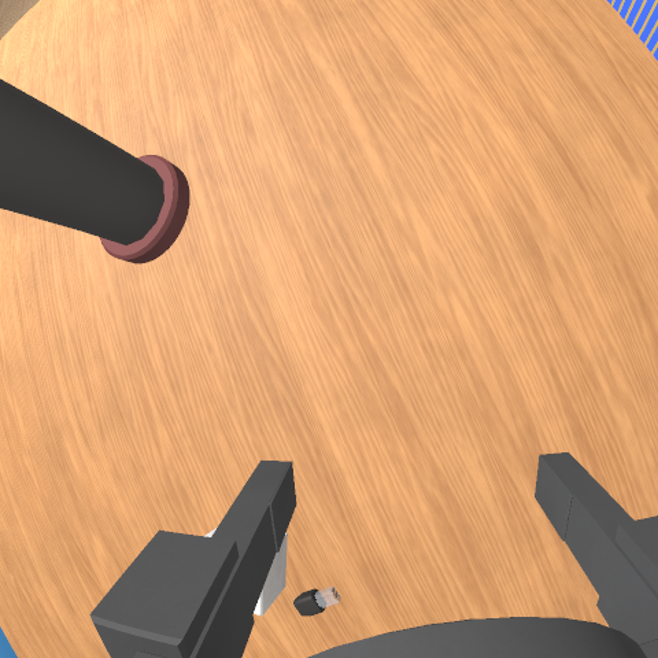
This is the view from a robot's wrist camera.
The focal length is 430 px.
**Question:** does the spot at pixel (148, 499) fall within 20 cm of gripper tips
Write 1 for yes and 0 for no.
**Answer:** 0

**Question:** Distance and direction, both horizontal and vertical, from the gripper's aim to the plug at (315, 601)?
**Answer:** 6.2 cm to the left and 15.1 cm down

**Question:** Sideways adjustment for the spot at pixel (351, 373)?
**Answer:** 3.4 cm to the left

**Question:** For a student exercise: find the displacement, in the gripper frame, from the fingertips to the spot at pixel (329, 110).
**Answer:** 5.4 cm to the left, 20.0 cm up and 17.4 cm forward

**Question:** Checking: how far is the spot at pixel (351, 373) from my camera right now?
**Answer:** 28.2 cm

